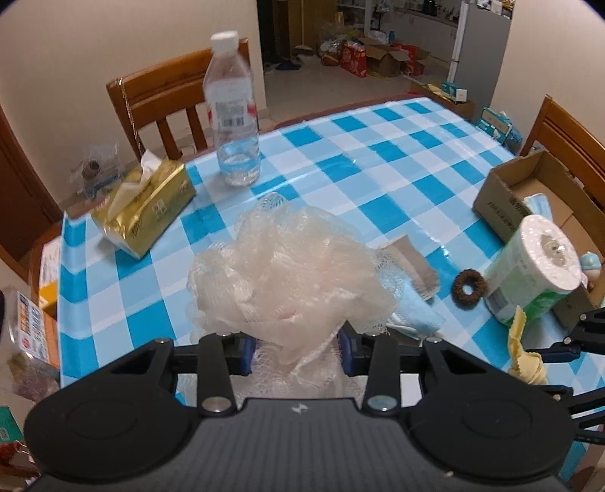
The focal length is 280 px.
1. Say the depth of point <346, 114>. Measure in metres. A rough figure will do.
Looks like 0.54 m.
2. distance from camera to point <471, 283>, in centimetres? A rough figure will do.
That's 30 cm.
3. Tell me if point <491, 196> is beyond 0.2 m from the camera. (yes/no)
Yes.
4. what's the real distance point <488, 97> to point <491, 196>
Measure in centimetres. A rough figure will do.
Somewhere around 202 cm.
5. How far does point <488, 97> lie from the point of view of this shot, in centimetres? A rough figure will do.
The depth is 154 cm.
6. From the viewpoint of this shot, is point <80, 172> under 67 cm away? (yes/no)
No.
